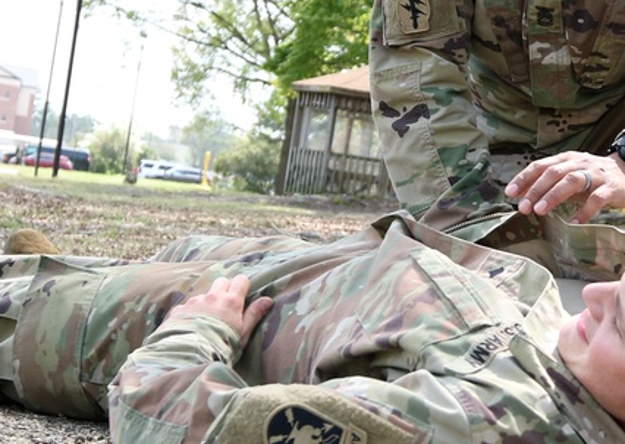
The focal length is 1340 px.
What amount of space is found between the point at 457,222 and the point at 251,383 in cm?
73

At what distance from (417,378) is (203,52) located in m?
33.1

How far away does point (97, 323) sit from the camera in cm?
295

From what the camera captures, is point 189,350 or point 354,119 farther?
point 354,119

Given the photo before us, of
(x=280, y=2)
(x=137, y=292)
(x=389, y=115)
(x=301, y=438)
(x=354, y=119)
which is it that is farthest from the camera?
(x=280, y=2)

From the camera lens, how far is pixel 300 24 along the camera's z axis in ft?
97.5

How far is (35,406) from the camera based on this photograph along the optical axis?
124 inches

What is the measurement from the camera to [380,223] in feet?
9.58

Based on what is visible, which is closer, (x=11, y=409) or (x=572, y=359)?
(x=572, y=359)

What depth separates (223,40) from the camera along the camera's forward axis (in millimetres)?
34620

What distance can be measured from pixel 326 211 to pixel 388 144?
1397cm

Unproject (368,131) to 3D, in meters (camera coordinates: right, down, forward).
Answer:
(1.08, -1.73, 25.50)

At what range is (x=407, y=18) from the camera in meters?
3.64

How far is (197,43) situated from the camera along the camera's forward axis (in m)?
34.7

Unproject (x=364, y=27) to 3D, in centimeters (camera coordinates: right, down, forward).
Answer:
(108, -404, 2756)

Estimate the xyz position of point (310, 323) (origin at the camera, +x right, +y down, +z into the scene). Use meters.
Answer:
(0.00, 0.20, 2.69)

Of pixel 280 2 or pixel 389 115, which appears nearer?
pixel 389 115

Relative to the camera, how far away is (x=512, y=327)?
248cm

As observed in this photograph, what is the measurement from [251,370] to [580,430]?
0.75 m

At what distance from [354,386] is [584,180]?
1.85ft

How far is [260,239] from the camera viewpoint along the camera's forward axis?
317cm

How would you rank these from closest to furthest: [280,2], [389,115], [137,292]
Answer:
[137,292] → [389,115] → [280,2]

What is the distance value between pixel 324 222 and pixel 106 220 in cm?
350
